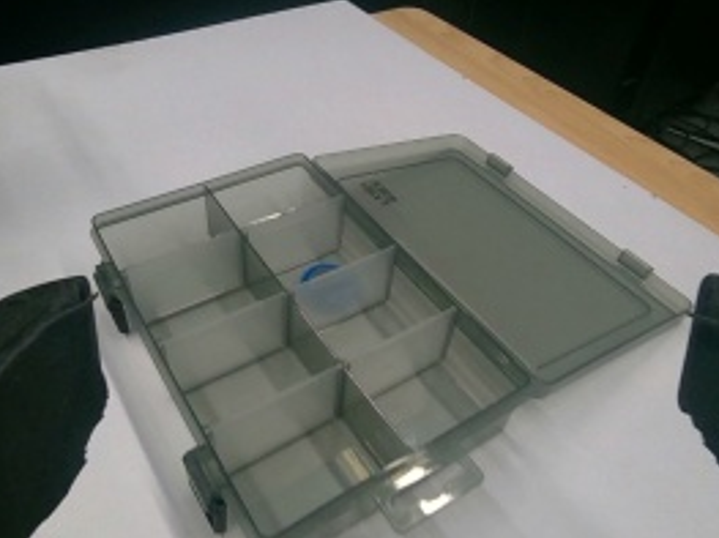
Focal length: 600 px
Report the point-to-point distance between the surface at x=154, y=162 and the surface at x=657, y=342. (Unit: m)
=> around 0.336 m
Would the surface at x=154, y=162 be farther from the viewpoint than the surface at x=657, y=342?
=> yes
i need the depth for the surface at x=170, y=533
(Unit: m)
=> around 0.234 m
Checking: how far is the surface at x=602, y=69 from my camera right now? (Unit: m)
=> around 1.436 m
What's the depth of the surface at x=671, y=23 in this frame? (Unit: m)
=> around 1.389 m
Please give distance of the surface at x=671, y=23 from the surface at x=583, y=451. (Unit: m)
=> around 1.430 m
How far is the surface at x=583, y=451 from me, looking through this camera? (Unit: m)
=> around 0.278 m
